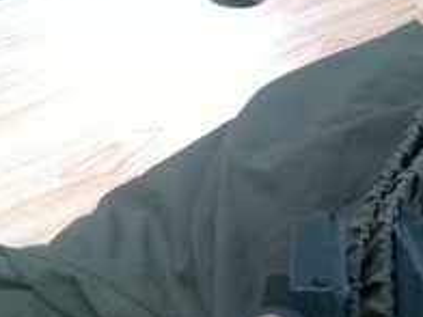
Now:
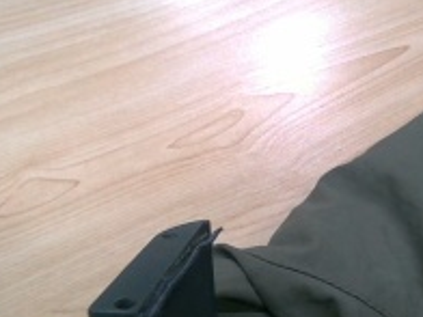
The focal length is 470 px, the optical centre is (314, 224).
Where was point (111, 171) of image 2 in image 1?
[11, 199]
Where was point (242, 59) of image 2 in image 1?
[121, 100]
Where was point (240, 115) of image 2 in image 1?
[118, 147]
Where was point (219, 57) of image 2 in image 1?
[100, 99]
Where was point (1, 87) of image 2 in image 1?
out of view
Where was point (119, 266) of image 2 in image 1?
hidden
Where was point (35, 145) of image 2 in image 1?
out of view
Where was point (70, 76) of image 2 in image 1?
out of view
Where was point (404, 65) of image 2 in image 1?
hidden
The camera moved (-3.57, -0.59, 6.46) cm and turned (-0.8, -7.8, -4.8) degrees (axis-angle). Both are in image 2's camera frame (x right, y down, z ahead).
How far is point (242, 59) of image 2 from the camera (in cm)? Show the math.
Match in image 1: (121, 100)
Lens distortion: small
Without the rotation = (121, 100) rotated by (0.8, 7.8, 4.8) degrees = (202, 86)
Disparity in x = 202 − 242 = -40 px
Pixels from centre = 202 − 314 = -112 px
Depth = (focal length × move right − pixels from centre × move ahead) / disparity = (470 × (-3.57) − (-112) × 6.46) / (-40) = (-1677.9 − (-723.52)) / (-40) = -954.38 / (-40) = 23.9 cm
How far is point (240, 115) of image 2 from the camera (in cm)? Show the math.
Match in image 1: (118, 147)
Lens distortion: small
Without the rotation = (118, 147) rotated by (0.8, 7.8, 4.8) degrees = (196, 131)
Disparity in x = 196 − 240 = -44 px
Pixels from centre = 196 − 314 = -118 px
Depth = (focal length × move right − pixels from centre × move ahead) / disparity = (470 × (-3.57) − (-118) × 6.46) / (-44) = (-1677.9 − (-762.28)) / (-44) = -915.62 / (-44) = 20.8 cm
